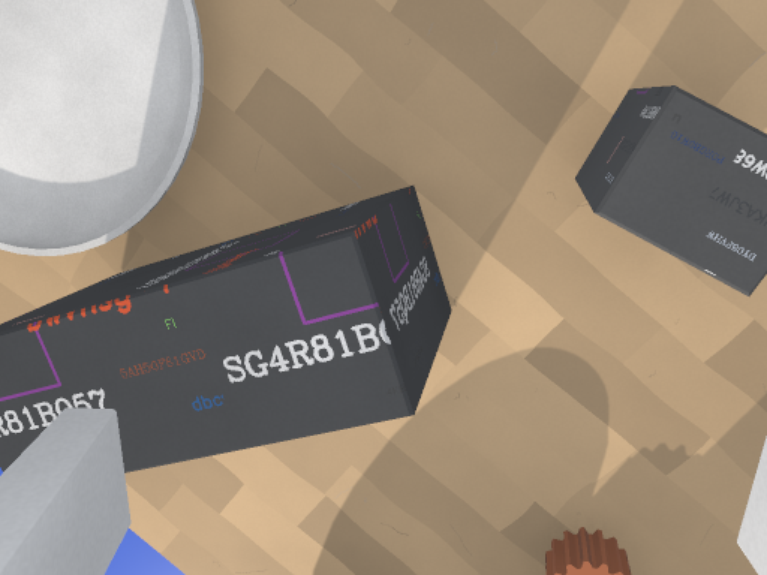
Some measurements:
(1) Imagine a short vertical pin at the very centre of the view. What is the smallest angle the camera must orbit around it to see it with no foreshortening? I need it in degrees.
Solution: 70°
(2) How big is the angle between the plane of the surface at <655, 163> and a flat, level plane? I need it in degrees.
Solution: 0°
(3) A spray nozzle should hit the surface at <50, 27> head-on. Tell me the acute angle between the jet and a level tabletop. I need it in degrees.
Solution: 90°
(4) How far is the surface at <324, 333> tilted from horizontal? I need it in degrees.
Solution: 0°
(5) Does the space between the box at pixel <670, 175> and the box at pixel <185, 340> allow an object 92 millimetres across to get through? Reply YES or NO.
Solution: NO
